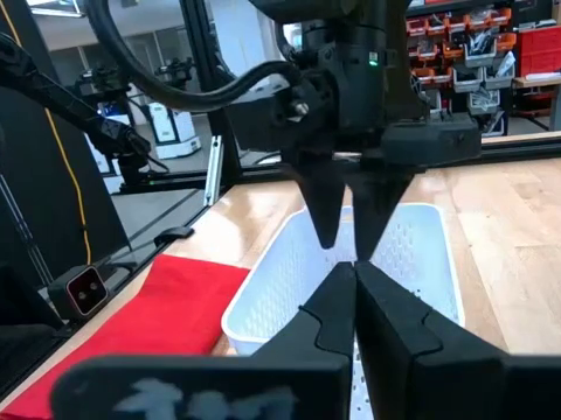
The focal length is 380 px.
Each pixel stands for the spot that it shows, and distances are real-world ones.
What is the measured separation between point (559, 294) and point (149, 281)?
0.421 meters

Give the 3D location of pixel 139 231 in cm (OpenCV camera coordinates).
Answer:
(-101.0, 15.6, 282.5)

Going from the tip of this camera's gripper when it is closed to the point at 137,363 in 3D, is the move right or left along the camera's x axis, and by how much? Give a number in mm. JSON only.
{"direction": "left", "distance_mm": 34}

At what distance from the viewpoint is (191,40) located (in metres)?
0.705

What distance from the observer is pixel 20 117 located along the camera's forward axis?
2.167 m

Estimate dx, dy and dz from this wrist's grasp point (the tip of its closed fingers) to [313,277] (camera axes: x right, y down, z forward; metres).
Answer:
(0.015, 0.051, 0.285)

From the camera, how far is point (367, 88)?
225mm

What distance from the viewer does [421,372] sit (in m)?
0.053

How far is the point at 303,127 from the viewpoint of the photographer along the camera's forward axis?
214mm

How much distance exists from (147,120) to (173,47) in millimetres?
1122

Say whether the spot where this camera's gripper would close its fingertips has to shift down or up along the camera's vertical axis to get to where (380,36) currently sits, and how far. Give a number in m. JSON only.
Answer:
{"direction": "up", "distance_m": 0.124}

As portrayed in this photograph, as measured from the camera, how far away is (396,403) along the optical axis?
0.065 meters

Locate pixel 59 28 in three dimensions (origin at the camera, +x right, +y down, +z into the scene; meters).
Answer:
(-2.305, -1.904, 4.144)

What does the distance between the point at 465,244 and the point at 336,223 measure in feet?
0.701

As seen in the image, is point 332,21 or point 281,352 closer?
point 281,352

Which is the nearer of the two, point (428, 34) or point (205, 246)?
point (205, 246)

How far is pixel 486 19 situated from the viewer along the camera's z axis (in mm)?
1773

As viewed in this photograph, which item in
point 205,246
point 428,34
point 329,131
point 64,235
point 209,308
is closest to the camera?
point 329,131

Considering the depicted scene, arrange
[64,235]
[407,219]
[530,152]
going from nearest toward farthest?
[407,219] → [530,152] → [64,235]

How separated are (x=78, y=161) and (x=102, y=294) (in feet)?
7.421

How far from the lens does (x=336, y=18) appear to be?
206 mm

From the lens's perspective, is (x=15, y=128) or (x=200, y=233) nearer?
(x=200, y=233)

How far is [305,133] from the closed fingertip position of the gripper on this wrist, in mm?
127

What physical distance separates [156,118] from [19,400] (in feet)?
12.508

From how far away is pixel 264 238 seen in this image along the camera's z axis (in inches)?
21.40

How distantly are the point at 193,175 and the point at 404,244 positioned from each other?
0.590m

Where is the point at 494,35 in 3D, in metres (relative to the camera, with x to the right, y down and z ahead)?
(1.090, -0.889, 1.812)
